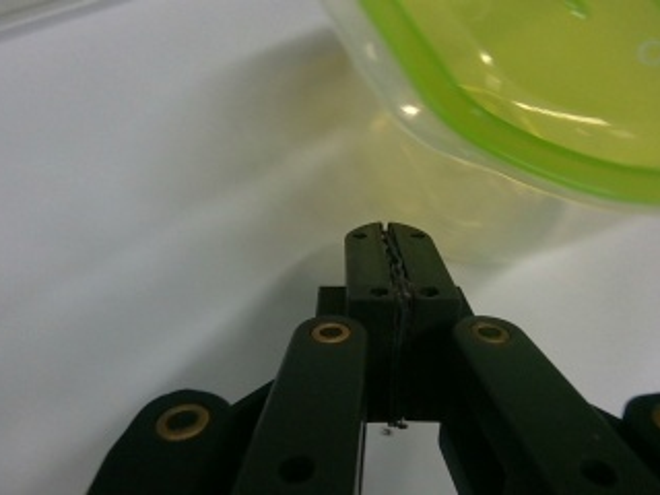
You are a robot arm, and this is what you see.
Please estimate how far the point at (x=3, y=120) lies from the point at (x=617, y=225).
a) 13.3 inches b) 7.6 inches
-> b
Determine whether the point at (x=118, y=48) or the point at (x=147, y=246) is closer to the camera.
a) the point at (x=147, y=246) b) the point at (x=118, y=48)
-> a
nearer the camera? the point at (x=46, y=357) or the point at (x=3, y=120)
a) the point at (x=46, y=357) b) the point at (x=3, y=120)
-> a
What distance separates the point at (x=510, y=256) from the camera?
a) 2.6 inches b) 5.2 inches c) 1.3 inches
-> b
